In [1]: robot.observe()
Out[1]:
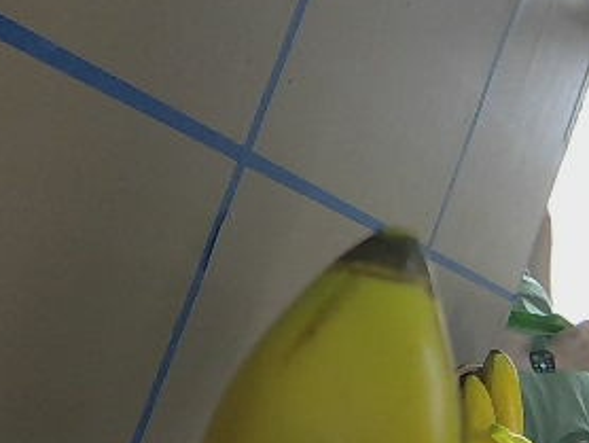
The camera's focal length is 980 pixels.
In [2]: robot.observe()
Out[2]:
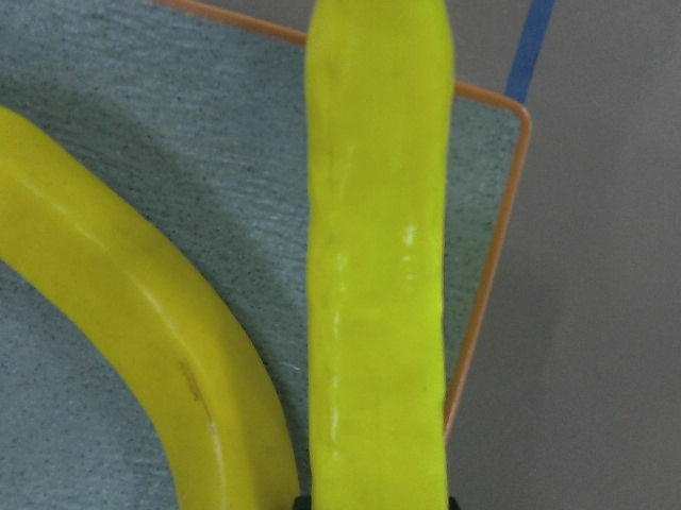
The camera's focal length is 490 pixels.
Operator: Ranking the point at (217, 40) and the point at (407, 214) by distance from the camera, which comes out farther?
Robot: The point at (217, 40).
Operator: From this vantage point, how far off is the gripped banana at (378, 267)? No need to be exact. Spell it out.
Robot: Twelve centimetres.
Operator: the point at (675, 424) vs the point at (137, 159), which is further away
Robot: The point at (675, 424).
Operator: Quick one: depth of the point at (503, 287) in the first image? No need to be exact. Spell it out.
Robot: One hundred twenty-six centimetres.
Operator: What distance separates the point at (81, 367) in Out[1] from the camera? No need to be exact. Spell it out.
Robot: Fifty-three centimetres.
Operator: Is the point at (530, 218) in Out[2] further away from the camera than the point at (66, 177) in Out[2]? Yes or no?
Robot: Yes.
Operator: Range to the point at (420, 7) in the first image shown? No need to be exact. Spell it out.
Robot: Seventy-eight centimetres.
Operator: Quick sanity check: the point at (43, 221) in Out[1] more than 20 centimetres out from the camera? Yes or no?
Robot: Yes.
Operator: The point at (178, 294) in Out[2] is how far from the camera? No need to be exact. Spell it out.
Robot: Sixteen centimetres.
